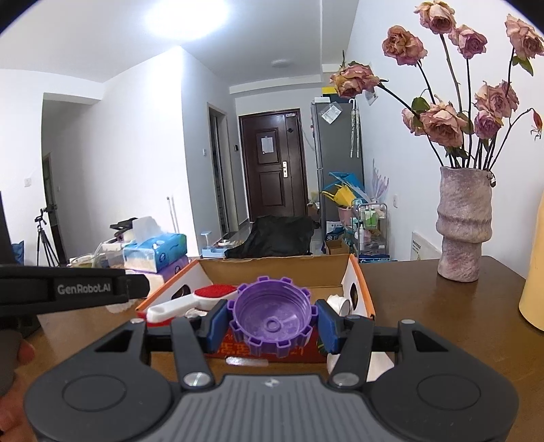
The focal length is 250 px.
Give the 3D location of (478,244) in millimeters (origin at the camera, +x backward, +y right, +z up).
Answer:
(-412, 444, 4)

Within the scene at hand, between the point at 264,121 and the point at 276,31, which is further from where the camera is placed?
the point at 264,121

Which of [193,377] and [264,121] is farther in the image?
[264,121]

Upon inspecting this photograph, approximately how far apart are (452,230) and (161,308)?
54.4cm

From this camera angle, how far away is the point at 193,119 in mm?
2824

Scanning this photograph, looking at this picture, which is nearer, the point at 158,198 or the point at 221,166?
the point at 158,198

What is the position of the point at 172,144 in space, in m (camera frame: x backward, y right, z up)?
(-2.614, -1.162, 1.180)

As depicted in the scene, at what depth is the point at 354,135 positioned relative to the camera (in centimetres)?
274.0

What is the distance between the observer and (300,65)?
3.361 metres

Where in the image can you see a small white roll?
(338, 302)

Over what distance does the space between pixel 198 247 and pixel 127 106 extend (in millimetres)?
2125

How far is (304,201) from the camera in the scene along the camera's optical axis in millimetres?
4840

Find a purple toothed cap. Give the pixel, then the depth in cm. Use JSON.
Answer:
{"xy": [272, 314], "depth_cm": 14.8}

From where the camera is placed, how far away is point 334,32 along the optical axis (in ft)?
6.693

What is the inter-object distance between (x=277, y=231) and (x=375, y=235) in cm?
81.2

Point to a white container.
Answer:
(335, 362)

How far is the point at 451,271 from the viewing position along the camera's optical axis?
453 millimetres

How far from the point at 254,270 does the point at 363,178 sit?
107.24 inches

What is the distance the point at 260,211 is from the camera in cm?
503.5

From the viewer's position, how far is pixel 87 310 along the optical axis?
18.56 inches
